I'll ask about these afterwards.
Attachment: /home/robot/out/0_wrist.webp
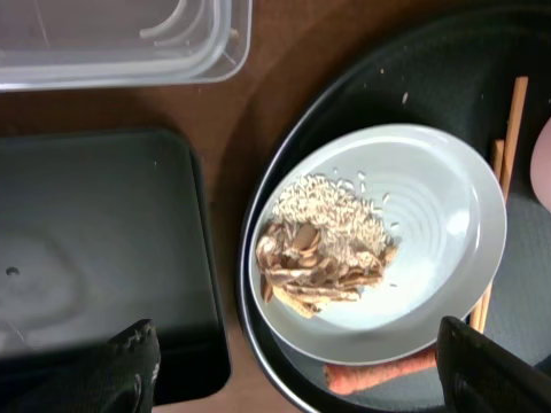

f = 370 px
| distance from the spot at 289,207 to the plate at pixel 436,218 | 111 millimeters. |
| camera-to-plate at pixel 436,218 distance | 265 millimeters. |
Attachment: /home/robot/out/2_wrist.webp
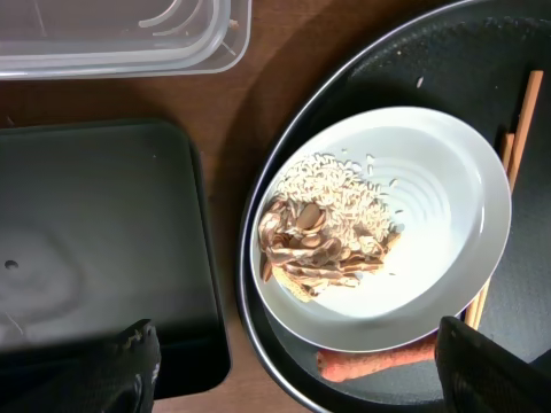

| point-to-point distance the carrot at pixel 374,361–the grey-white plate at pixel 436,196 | 137 millimeters. |
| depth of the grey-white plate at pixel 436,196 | 259 millimeters. |
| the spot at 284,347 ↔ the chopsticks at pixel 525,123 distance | 239 millimeters. |
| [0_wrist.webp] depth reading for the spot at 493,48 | 226 millimeters. |
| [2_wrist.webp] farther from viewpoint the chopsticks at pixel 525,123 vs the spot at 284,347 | The spot at 284,347. |
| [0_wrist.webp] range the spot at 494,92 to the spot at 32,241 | 314 millimeters. |
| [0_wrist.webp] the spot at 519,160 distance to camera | 258 millimeters. |
